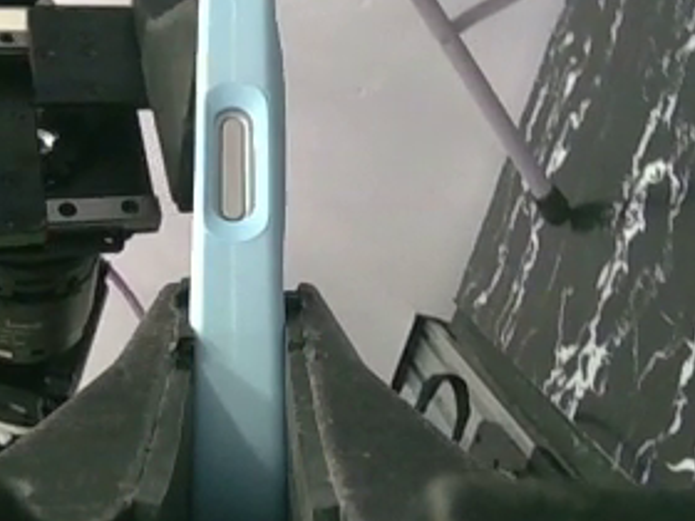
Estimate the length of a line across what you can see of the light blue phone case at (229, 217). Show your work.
Real span ≈ 1.2 cm
Opposite edges: (194, 218), (283, 217)
Span in the image = sqrt((283 - 194)^2 + (218 - 217)^2) = 89 px
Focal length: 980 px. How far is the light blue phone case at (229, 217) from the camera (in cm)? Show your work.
Distance = focal length * real span / span in the image = 980 * 1.2 / 89 = 13.2 cm
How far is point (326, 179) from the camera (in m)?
0.849
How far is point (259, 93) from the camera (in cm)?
13.9
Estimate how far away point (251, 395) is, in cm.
11.7
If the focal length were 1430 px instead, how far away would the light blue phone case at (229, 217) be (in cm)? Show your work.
Distance = focal length * real span / span in the image = 1430 * 1.2 / 89 = 19.3 cm
